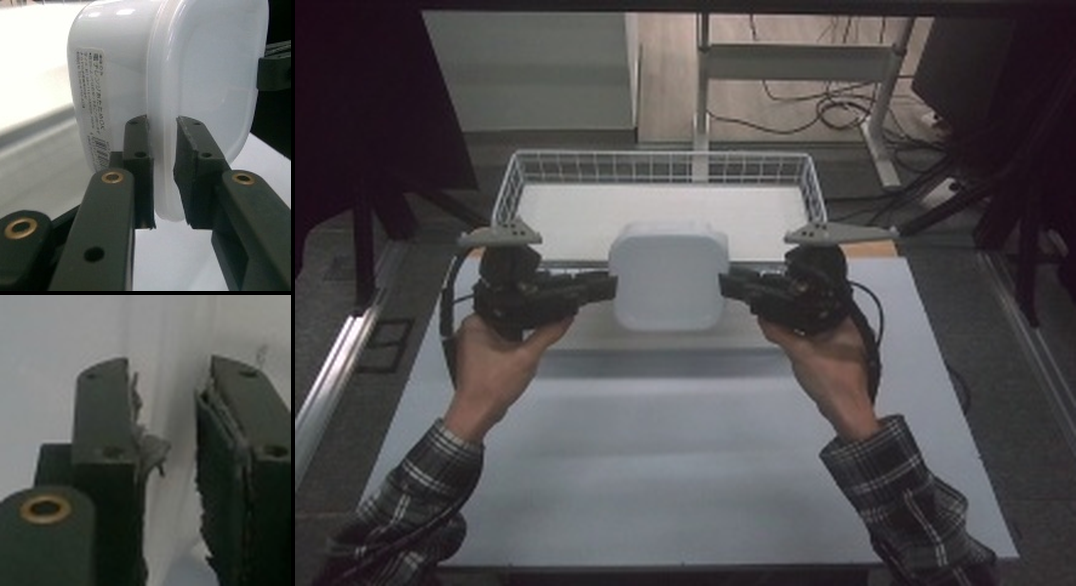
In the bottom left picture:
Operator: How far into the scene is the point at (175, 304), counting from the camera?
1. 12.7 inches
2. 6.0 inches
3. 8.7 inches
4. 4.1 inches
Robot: 4
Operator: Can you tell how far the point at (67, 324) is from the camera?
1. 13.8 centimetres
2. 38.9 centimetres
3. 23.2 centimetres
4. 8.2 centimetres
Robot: 1
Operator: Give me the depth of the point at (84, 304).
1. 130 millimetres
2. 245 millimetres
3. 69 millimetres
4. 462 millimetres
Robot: 1
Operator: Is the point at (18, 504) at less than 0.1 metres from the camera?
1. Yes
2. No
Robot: 1
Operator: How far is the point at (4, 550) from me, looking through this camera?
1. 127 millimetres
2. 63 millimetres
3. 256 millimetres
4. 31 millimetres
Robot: 2
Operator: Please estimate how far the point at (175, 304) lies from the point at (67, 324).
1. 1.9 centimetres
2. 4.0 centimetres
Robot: 2
